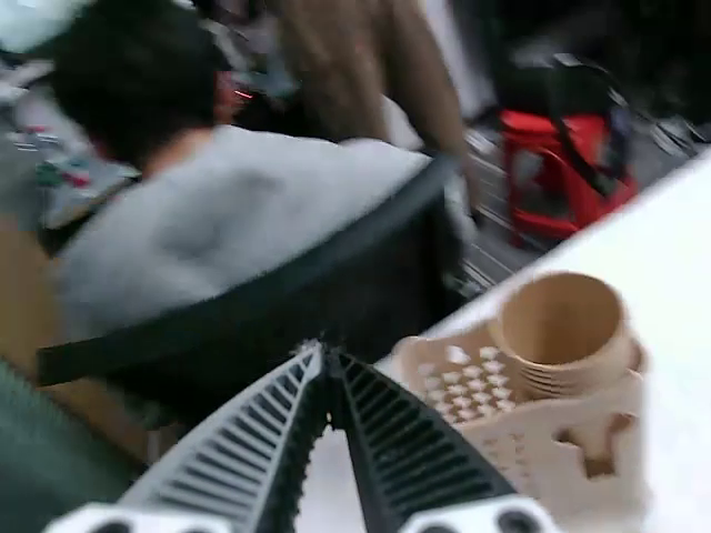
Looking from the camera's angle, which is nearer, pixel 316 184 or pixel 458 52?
pixel 316 184

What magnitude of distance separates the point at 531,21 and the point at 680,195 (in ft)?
5.065

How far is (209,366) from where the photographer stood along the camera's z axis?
0.584 meters

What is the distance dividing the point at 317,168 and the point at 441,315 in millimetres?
340

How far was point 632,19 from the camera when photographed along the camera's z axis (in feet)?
5.901

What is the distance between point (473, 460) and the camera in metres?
0.091

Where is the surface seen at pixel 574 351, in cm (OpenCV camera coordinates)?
(15.2, 5.8, 34.8)

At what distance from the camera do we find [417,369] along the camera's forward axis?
0.365 m

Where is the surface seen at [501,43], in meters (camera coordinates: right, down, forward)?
(0.527, -0.806, 1.819)

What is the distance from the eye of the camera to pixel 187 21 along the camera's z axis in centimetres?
53.8

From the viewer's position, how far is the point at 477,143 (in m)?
2.008

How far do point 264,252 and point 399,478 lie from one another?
0.433 metres

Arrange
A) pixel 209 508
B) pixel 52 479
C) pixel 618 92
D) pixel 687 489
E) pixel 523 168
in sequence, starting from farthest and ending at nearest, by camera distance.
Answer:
pixel 523 168 → pixel 618 92 → pixel 52 479 → pixel 687 489 → pixel 209 508

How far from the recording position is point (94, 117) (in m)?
0.535

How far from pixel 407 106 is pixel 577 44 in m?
1.004

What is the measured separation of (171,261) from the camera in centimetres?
48.5

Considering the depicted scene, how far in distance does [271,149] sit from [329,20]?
779 mm

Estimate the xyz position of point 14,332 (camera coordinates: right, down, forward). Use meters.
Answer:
(-0.655, 0.126, 0.968)

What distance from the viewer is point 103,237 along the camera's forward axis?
0.468 meters

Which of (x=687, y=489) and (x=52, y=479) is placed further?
(x=52, y=479)

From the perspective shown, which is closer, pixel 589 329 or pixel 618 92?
pixel 589 329

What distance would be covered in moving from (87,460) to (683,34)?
7.070ft

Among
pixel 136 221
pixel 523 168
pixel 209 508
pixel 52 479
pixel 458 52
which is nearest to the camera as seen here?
pixel 209 508
